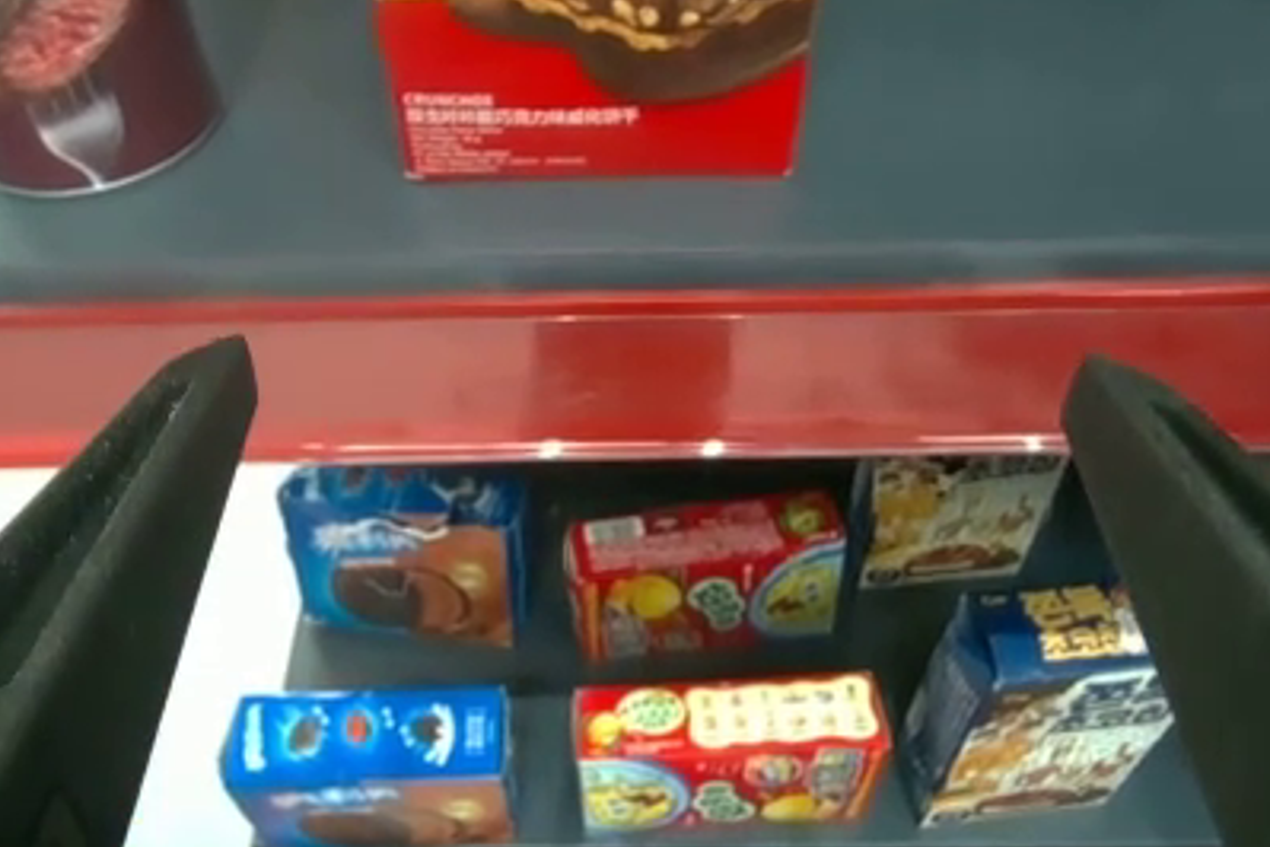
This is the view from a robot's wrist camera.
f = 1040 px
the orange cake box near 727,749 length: 15.1 cm
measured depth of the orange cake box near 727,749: 50.1 cm
